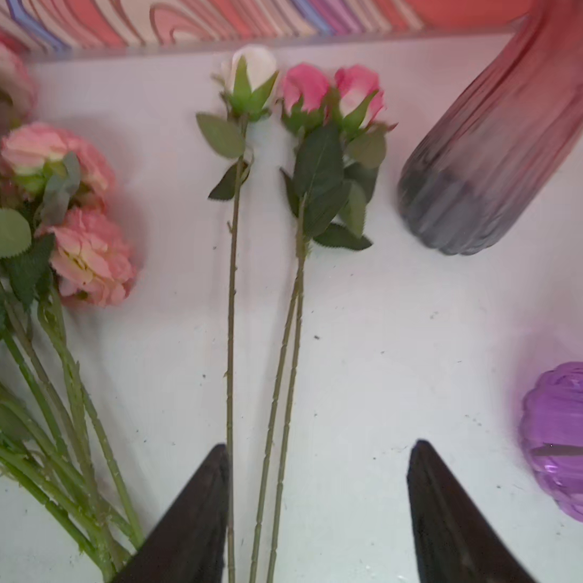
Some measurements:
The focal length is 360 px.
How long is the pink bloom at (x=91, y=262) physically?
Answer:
6.8 centimeters.
